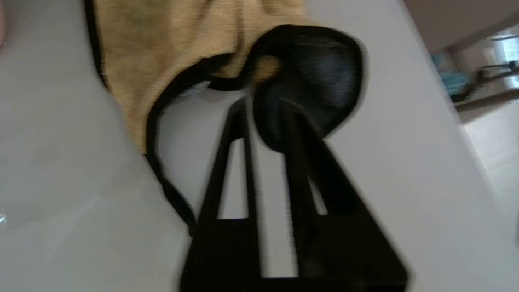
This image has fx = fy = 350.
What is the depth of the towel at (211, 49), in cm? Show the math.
Physical size ≈ 12.6 cm
Edge pixels: (116, 100), (303, 2)
Size in the image = √((303 − 116)² + (100 − 2)²) = 211 px
Depth = focal length × physical size ÷ size in the image = 350 × 12.6 ÷ 211 = 20.9 cm
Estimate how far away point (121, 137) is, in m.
0.204
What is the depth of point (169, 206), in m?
0.197
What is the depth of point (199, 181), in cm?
21.4
